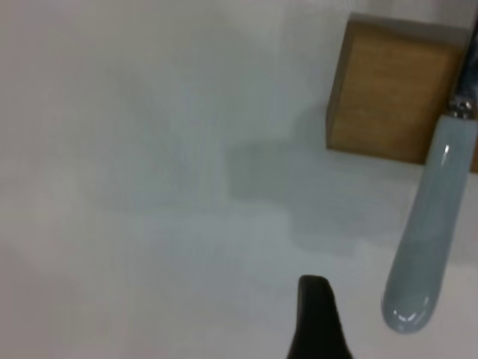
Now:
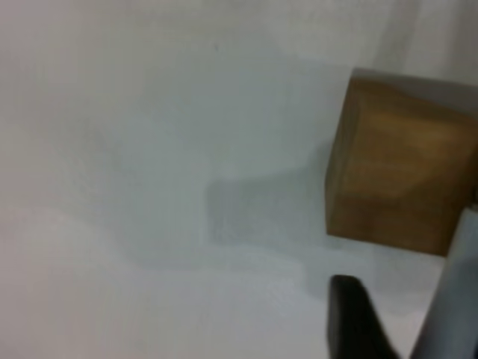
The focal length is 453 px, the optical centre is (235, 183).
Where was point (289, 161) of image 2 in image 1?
[293, 102]
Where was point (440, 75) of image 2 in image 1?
[425, 19]
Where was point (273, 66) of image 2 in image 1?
[279, 14]
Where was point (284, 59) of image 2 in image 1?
[289, 7]
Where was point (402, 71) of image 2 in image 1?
[393, 16]
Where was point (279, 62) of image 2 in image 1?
[285, 10]
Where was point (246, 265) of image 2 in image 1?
[254, 202]
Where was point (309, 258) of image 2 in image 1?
[311, 194]
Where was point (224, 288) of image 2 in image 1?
[235, 225]
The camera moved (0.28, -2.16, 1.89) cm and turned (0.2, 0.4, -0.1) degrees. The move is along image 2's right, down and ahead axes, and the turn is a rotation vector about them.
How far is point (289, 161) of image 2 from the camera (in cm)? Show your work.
In image 1: (293, 102)
Lens distortion: small
Corrected for the turn = (293, 102) rotated by (-0.2, -0.4, 0.1) degrees = (290, 104)
Shift in y = 104 − 161 = -57 px
Pixels from centre = 104 − 183 = -79 px
Depth = (focal length × move down − pixels from centre × move ahead) ÷ shift = (453 × (-2.16) − (-79) × 1.89) ÷ (-57) = (-978.48 − (-149.31)) ÷ (-57) = -829.17 ÷ (-57) = 14.5 cm
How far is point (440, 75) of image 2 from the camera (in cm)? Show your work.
In image 1: (425, 19)
Lens distortion: small
Corrected for the turn = (425, 19) rotated by (-0.2, -0.4, 0.1) degrees = (421, 22)
Shift in y = 22 − 75 = -53 px
Pixels from centre = 22 − 183 = -161 px
Depth = (focal length × move down − pixels from centre × move ahead) ÷ shift = (453 × (-2.16) − (-161) × 1.89) ÷ (-53) = (-978.48 − (-304.29)) ÷ (-53) = -674.19 ÷ (-53) = 12.7 cm
